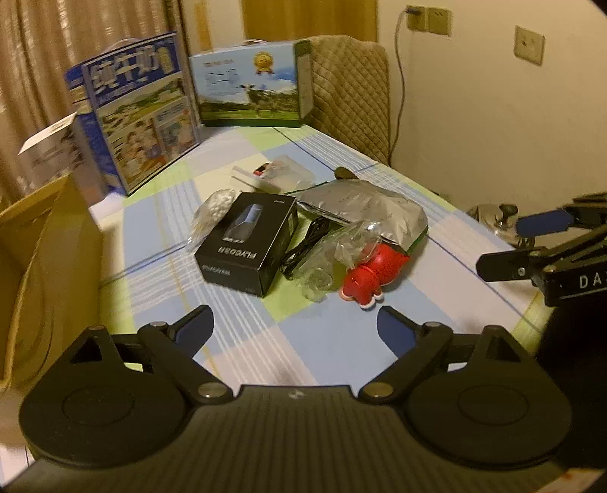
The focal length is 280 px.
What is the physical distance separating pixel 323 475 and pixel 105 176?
24.32 inches

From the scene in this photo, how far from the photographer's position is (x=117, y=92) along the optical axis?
0.38 meters

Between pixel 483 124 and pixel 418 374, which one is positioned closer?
pixel 418 374

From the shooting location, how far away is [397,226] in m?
0.29

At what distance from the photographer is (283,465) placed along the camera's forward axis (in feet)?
0.13

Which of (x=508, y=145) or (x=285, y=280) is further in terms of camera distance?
(x=508, y=145)

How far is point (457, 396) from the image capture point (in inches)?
2.01

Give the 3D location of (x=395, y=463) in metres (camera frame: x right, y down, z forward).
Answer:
(0.018, 0.041, 0.037)

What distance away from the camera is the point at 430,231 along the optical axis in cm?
35.9

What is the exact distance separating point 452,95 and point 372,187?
663mm

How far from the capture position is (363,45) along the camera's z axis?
0.77 m

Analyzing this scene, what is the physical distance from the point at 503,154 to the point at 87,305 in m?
1.01

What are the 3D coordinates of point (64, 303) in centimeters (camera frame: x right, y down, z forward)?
(-24.0, 6.5, 21.5)

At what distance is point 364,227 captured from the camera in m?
0.30

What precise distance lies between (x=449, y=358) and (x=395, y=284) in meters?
0.23

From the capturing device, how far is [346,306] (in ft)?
0.94

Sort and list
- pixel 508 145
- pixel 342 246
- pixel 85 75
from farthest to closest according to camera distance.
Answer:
1. pixel 508 145
2. pixel 85 75
3. pixel 342 246

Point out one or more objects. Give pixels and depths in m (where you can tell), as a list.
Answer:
- black cable (303, 247)
- crumpled clear bag (334, 250)
- open cardboard box (33, 273)
- black product box (247, 243): 0.305 m
- silver pouch (364, 208): 0.320 m
